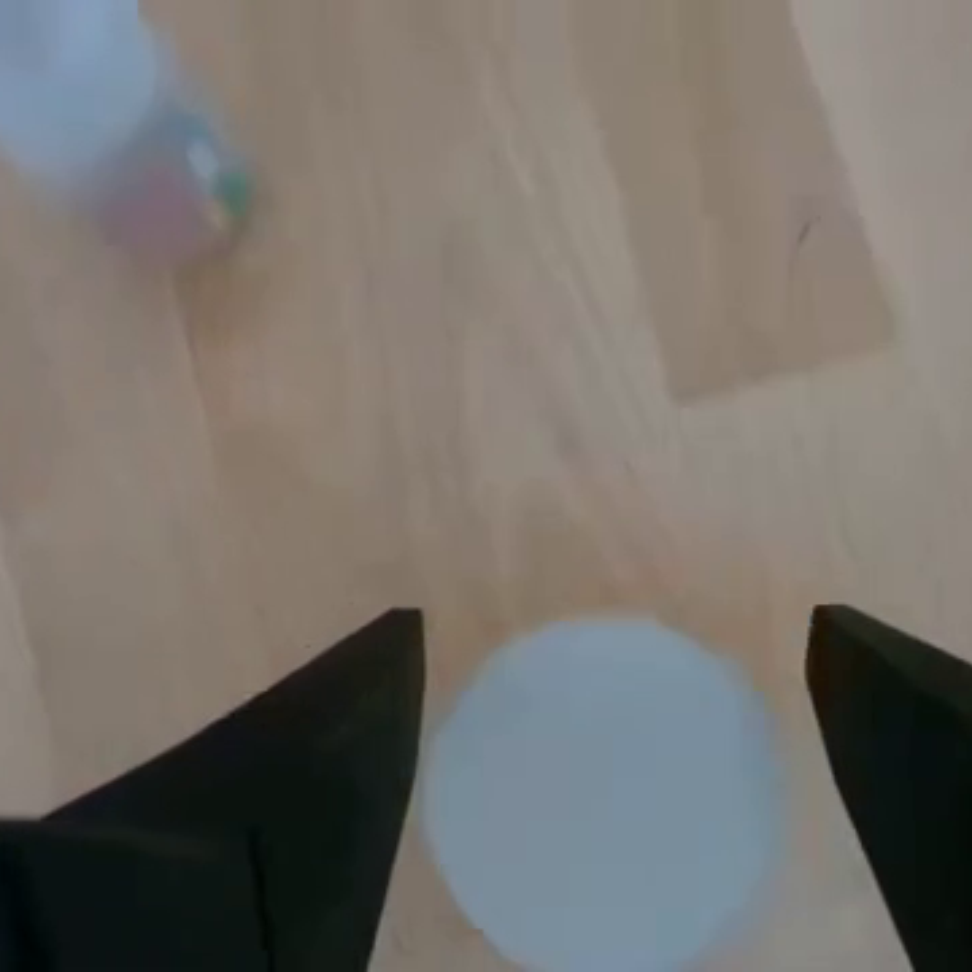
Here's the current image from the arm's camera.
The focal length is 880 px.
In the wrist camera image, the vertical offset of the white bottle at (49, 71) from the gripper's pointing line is 6.8cm up.
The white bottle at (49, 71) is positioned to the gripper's left.
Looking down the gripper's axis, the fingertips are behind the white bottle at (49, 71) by 4.0cm.
